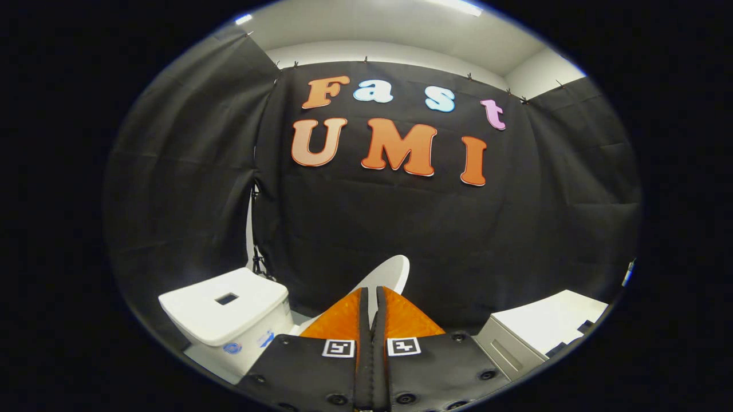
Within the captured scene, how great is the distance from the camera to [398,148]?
0.914 meters

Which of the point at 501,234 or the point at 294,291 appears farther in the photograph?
the point at 294,291

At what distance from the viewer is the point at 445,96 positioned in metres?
0.882

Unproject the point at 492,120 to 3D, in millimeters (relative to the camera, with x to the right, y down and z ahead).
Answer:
(778, -656, 860)

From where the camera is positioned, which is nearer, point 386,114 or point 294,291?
point 386,114

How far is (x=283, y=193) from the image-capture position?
105.0 cm

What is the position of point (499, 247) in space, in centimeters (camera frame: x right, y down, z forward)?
(75.0, 26.0, 86.8)

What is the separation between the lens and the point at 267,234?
1150mm

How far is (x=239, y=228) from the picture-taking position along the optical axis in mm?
971

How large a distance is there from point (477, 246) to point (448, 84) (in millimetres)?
1214

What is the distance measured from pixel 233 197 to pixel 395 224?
0.974 metres

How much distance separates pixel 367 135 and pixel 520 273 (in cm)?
139.4

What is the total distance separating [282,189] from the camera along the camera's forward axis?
1.046m

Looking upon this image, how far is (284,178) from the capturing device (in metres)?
1.029

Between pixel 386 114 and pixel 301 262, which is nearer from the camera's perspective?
pixel 386 114

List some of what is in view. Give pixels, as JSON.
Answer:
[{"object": "raised toilet lid", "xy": [389, 274]}, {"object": "tank", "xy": [223, 306]}]

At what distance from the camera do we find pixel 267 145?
0.991 metres

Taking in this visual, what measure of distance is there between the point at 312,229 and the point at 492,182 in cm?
108.4
